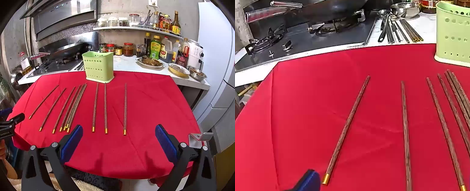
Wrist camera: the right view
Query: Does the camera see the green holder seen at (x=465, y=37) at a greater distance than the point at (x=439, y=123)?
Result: Yes
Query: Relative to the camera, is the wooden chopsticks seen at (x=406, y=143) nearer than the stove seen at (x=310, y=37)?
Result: Yes
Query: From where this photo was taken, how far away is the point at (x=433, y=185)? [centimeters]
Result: About 19.4 centimeters
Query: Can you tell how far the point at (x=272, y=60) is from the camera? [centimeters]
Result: About 65.6 centimeters
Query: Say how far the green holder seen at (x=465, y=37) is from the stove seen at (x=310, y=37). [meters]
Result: About 0.576 meters
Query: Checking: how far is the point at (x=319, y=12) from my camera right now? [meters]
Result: About 0.589 meters
